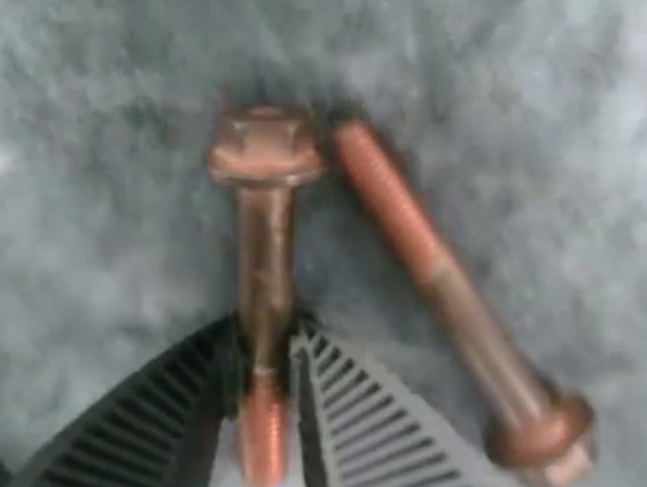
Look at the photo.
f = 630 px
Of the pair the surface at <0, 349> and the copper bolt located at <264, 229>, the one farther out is the surface at <0, 349>.
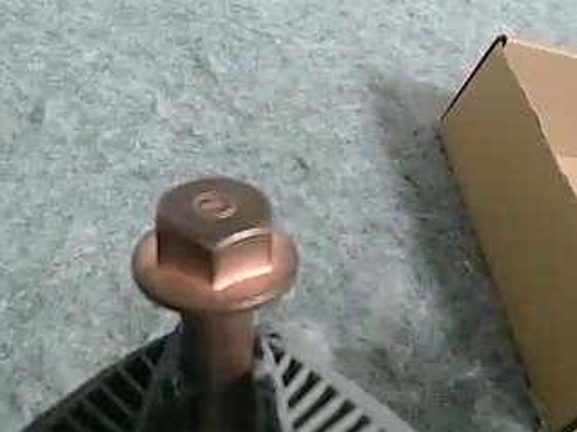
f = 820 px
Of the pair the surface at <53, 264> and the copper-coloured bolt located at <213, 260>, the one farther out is the surface at <53, 264>.
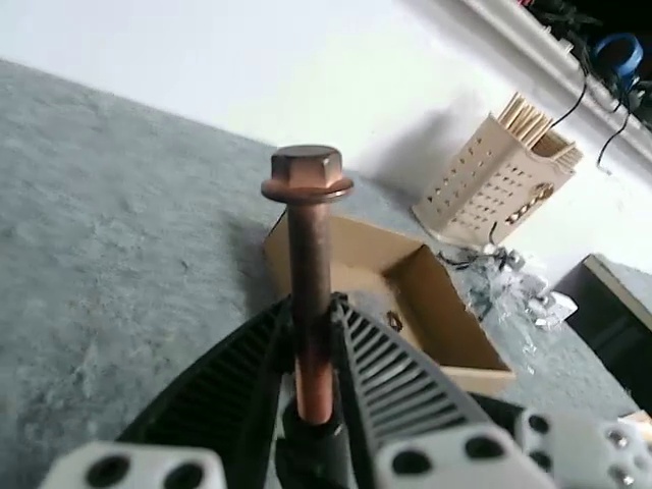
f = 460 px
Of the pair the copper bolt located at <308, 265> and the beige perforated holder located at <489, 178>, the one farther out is the beige perforated holder.
